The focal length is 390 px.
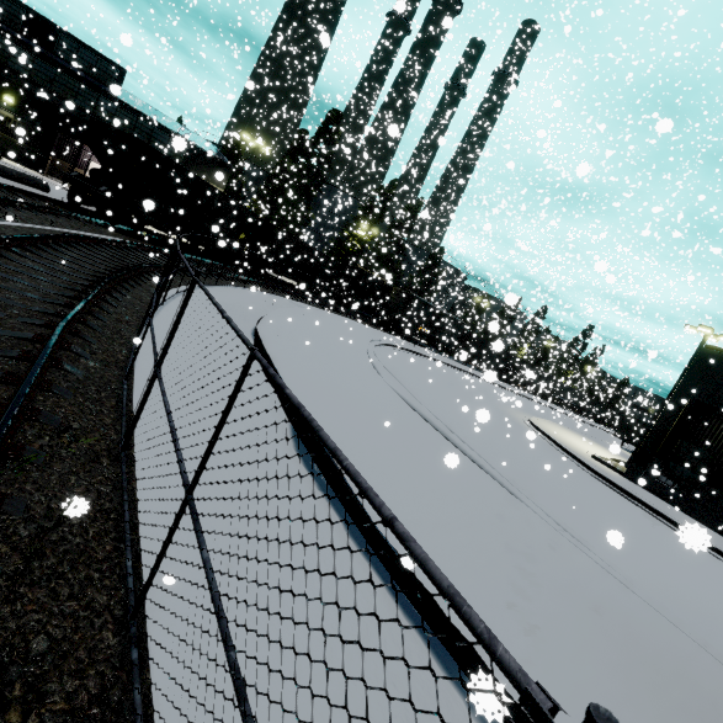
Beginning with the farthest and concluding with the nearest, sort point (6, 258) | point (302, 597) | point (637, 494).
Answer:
point (637, 494)
point (6, 258)
point (302, 597)

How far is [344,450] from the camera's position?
684cm

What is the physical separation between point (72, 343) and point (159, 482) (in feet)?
9.80

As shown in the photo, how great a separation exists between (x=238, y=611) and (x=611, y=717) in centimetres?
314

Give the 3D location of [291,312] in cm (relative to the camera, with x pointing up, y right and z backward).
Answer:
(263, -370, -2083)

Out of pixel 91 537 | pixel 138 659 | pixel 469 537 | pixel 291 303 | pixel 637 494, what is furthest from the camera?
pixel 291 303

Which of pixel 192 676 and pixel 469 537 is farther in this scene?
pixel 469 537

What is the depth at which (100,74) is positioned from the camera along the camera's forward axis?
31152 millimetres

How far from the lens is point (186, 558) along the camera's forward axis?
3445 mm

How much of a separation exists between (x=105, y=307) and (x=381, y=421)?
252 inches

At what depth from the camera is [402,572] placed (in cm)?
464

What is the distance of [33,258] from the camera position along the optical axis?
9.00 meters

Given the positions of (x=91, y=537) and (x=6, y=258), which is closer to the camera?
(x=91, y=537)

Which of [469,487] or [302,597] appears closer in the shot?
[302,597]

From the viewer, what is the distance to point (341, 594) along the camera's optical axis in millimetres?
3892

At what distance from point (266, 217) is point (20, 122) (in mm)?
19896

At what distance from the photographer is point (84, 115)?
29.4 m

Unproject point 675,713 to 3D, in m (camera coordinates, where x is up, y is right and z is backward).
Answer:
(-3.82, 3.42, -4.37)

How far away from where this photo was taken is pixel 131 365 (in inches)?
224

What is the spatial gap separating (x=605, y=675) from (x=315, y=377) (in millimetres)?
7851

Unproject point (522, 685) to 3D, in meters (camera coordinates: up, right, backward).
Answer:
(-0.70, 0.35, -0.86)

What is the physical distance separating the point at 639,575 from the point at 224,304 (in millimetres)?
14816

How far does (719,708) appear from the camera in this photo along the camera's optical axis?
4866 mm
